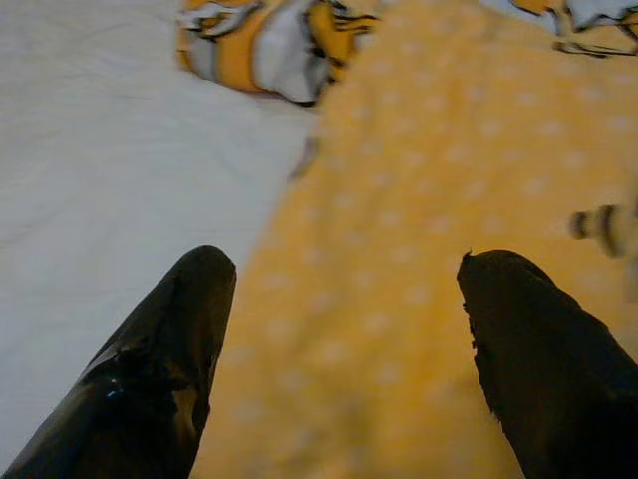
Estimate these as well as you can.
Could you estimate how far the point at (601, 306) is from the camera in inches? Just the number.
6.5
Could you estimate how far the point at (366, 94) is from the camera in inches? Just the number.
10.9
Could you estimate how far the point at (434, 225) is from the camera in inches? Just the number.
8.3
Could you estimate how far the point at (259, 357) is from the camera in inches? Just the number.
7.7
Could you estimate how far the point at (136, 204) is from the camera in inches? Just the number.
12.1
